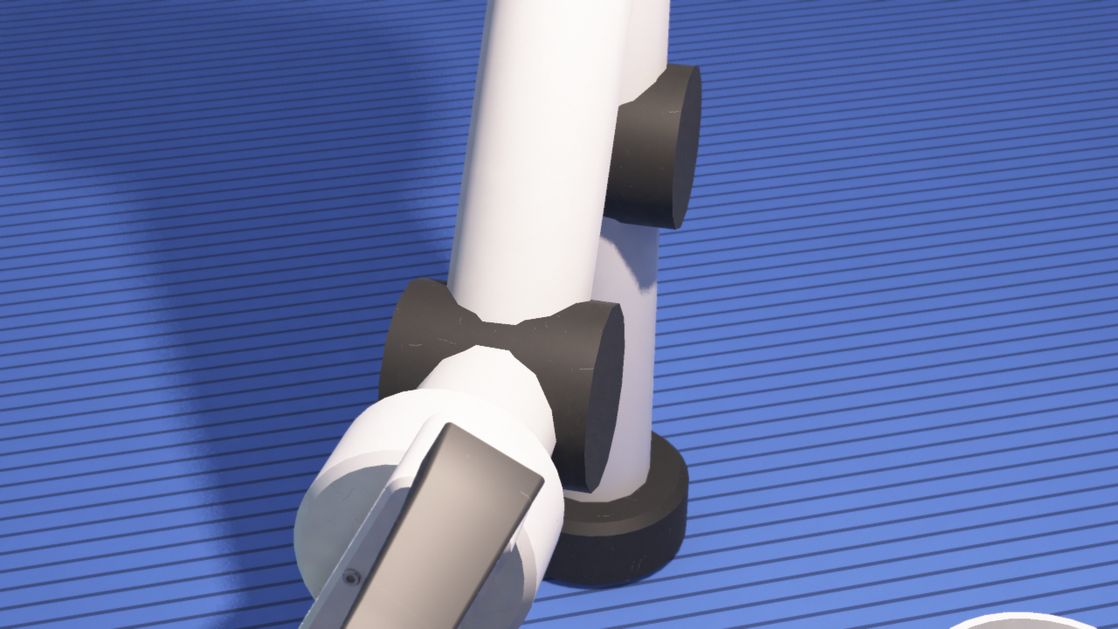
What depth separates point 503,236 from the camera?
1.948 feet

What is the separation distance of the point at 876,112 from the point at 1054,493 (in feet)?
1.295

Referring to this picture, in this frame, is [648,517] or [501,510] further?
[648,517]

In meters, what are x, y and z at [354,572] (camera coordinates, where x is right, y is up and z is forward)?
(-0.054, -0.068, 0.475)

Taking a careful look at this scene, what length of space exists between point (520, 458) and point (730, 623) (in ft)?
1.002

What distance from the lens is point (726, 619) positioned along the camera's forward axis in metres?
0.770

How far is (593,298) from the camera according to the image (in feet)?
2.375

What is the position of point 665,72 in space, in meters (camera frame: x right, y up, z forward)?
(0.041, 0.092, 0.689)

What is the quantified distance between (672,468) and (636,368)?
0.233 ft

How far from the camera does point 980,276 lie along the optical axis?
3.294 feet

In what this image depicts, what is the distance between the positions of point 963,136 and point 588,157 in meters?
0.602

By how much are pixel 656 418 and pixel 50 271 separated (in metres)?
0.357

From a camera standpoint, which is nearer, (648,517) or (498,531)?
(498,531)

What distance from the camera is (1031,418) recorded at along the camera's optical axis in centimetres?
89.3

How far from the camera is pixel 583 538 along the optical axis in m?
0.769

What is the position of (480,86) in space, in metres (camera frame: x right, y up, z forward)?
(-0.026, 0.076, 0.606)

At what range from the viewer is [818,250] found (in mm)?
1027

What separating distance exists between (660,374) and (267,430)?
0.657ft

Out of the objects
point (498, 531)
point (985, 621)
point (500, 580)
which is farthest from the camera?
point (985, 621)

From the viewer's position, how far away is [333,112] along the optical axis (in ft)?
3.837

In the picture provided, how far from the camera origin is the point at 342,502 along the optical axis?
20.27 inches

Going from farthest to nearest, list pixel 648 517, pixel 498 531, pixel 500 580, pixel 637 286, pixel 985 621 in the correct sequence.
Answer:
pixel 648 517 > pixel 637 286 > pixel 985 621 > pixel 500 580 > pixel 498 531

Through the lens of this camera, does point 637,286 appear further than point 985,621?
Yes
